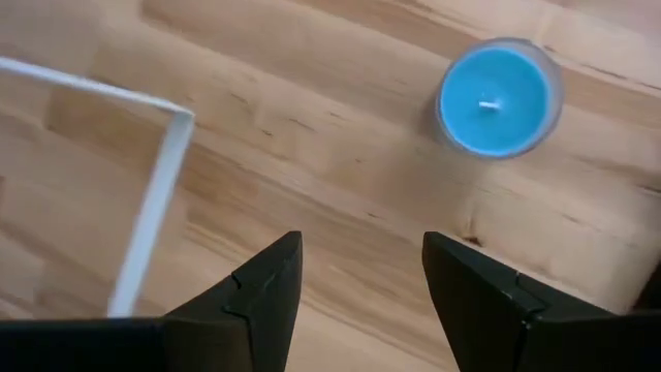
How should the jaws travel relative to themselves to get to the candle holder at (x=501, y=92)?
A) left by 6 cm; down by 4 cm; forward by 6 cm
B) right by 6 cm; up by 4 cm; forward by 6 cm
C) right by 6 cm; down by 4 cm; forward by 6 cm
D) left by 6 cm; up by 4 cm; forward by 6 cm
B) right by 6 cm; up by 4 cm; forward by 6 cm
